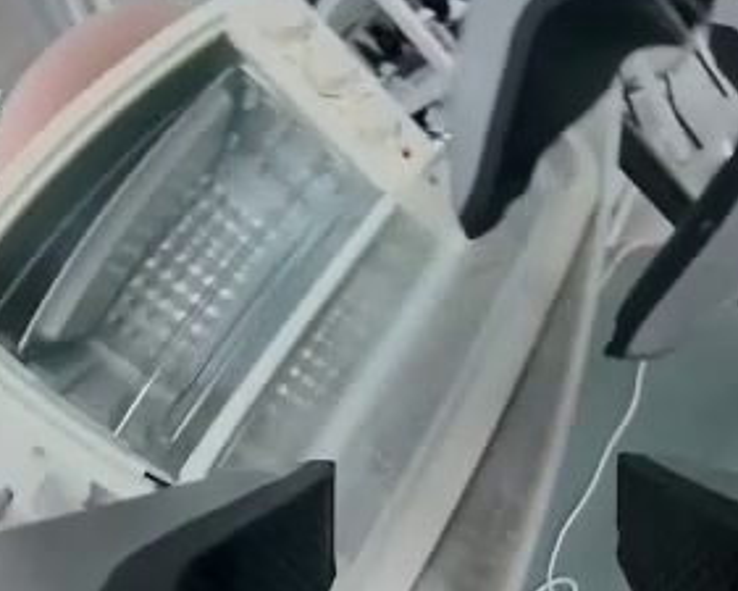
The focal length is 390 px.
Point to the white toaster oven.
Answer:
[143,245]

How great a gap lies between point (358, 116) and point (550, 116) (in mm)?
281

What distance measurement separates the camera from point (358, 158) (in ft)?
1.195

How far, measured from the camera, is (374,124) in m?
0.361

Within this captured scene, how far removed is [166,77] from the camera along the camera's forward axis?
30.2 centimetres

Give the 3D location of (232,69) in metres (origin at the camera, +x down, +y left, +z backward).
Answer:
(-0.206, 0.137, -0.347)

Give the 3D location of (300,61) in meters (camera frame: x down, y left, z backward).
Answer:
(-0.210, 0.071, -0.336)

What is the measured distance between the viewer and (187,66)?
312 mm

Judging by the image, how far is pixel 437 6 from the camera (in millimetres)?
1478

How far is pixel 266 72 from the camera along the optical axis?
331mm

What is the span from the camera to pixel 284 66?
0.333 meters

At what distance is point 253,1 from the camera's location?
12.47 inches
